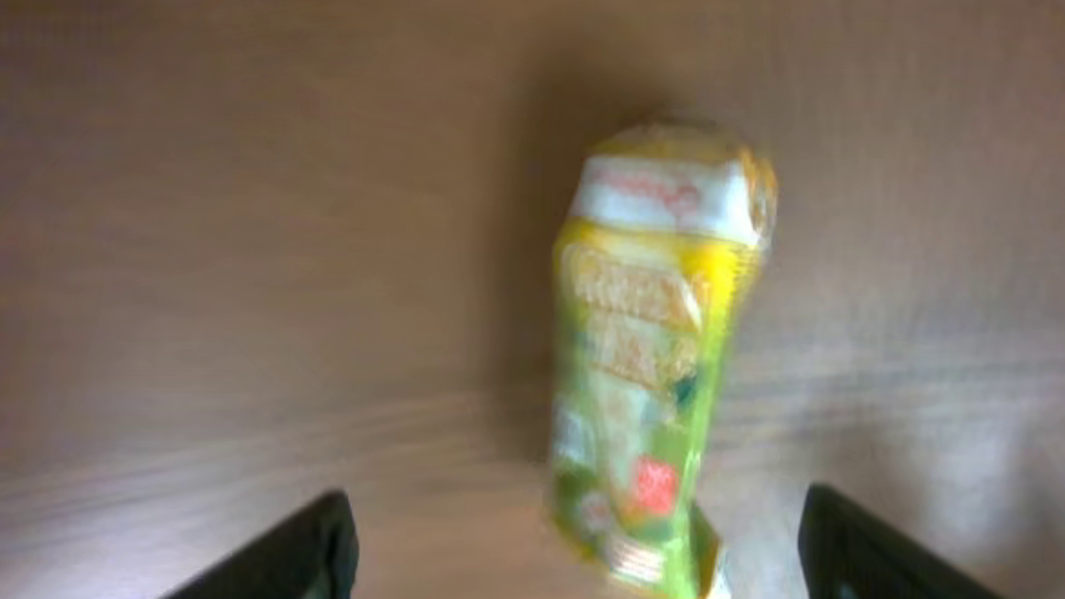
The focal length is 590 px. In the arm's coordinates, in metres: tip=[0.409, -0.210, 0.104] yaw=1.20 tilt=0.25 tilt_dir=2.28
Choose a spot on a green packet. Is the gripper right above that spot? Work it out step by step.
Green packet: at (663, 240)
Where the gripper would land: (541, 335)
Error right in the picture ≈ 0.027 m
Error up in the picture ≈ 0.039 m
Picture right, in the arm's axes = (cos(yaw), sin(yaw)) = (cos(1.20), sin(1.20)) = (0.362, 0.932)
Picture up, in the arm's axes = (-sin(yaw), cos(yaw)) = (-0.932, 0.362)
Move = error right × picture right + error up × picture up = 0.027 × (0.362, 0.932) + 0.039 × (-0.932, 0.362) = (-0.027, 0.039) m
New position = tip + move = (0.409, -0.210) + (-0.027, 0.039) = (0.382, -0.171) m
Length of the move = √((-0.027)² + 0.039²) = 0.047 m
Lined up (within 0.02 m)? 0.047 ≥ 0.02, so no
